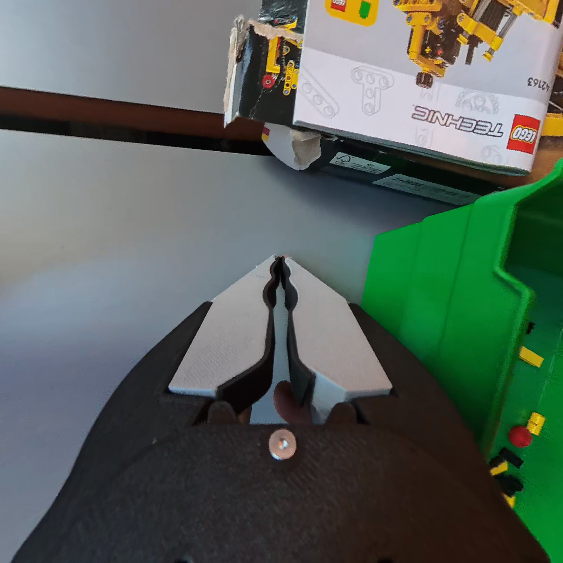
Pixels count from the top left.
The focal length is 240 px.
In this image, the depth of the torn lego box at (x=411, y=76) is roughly 3.9 inches.
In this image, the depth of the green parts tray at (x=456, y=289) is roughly 3.4 inches.
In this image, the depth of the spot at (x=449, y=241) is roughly 3.7 inches.
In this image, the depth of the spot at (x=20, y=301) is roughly 5.1 inches.
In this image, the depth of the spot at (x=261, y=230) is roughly 5.8 inches.
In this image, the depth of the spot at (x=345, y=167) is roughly 4.9 inches.
